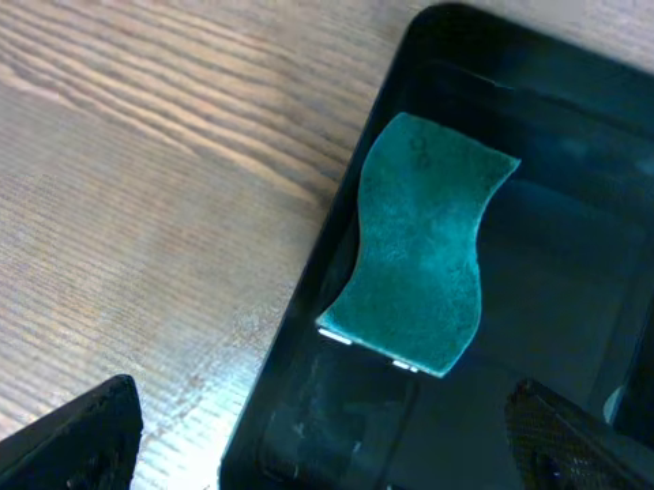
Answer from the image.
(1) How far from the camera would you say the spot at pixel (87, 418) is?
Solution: 7.5 cm.
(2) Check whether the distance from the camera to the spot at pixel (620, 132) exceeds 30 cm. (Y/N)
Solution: N.
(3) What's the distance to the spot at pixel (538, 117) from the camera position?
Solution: 24.3 cm.
